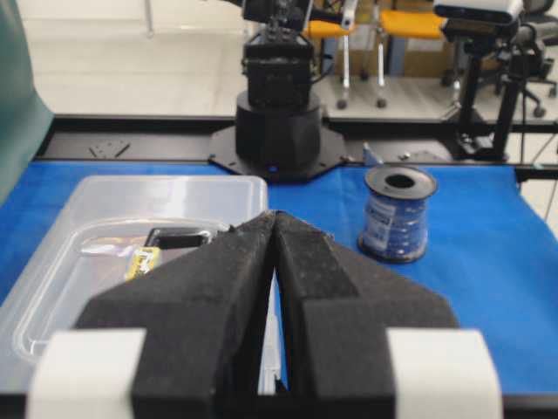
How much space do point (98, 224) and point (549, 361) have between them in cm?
56.0

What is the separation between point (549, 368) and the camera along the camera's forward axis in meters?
0.09

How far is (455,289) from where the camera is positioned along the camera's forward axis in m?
0.11

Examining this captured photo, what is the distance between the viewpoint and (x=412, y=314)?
0.06m

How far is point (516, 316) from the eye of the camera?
0.293 ft

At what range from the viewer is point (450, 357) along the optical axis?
56mm

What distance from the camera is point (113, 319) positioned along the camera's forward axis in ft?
0.20

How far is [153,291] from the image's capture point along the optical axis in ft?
0.22

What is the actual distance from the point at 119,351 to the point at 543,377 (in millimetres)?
68

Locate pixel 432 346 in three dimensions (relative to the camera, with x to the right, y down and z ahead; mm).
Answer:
(17, 14, 57)

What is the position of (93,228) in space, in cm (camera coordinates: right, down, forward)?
(-18.8, 2.4, 59.4)

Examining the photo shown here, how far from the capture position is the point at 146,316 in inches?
2.43

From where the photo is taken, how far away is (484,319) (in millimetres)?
100

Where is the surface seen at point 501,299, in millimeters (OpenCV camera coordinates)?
(40, 16, 94)

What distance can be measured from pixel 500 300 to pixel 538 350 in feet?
0.03

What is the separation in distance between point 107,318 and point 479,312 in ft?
0.23
